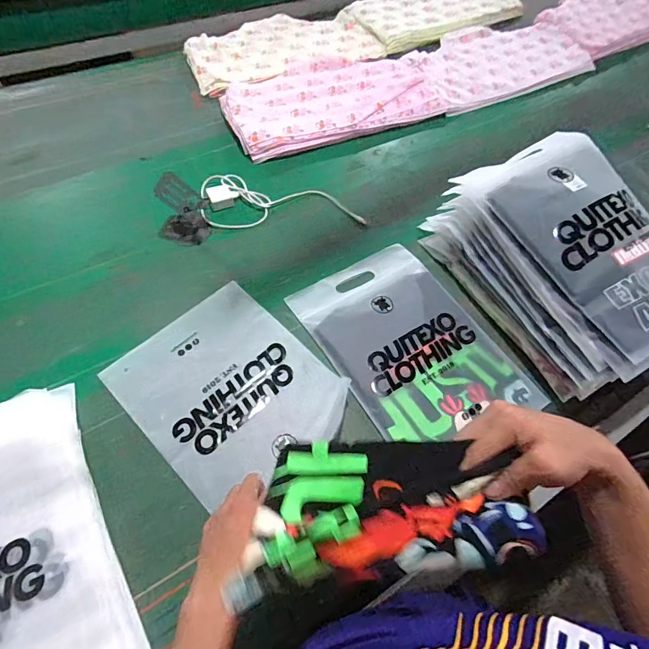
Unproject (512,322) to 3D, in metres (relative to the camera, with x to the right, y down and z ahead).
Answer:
(0.299, -0.003, 0.646)

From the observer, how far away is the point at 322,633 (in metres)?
0.417

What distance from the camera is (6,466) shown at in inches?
18.97

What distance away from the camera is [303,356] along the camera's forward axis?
623 mm

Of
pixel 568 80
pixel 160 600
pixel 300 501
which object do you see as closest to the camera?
pixel 300 501

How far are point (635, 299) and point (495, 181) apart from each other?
0.243 m

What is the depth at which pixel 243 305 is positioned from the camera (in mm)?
668

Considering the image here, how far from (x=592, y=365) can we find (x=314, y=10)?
1.224m

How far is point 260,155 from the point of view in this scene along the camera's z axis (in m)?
0.842

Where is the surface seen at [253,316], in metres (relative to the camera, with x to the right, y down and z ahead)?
(-0.114, -0.013, 0.657)

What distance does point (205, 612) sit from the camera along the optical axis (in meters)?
0.367

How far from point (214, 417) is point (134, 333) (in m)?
0.199

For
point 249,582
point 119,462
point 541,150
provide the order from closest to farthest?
point 249,582
point 119,462
point 541,150

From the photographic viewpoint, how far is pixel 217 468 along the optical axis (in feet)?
1.760

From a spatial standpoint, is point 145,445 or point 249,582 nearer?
point 249,582

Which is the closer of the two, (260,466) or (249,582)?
(249,582)

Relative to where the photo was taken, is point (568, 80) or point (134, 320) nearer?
point (134, 320)

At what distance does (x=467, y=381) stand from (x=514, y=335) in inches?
4.65

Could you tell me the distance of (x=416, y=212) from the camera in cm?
77.1

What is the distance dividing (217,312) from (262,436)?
0.710 feet

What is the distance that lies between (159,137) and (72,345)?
0.529 m

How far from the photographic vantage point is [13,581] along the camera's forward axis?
0.444m

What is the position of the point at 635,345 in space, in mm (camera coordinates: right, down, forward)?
(383, 26, 501)
